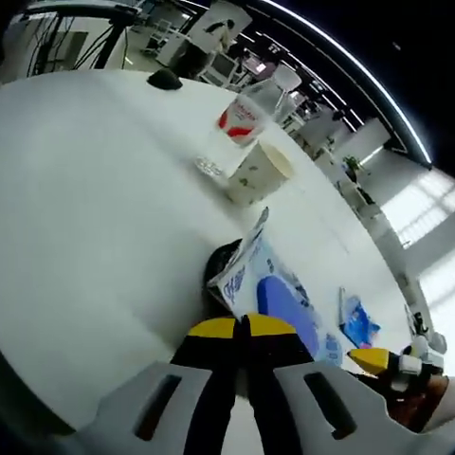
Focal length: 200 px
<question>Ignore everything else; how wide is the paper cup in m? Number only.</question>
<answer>0.054</answer>
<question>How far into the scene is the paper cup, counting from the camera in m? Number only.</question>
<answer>0.226</answer>
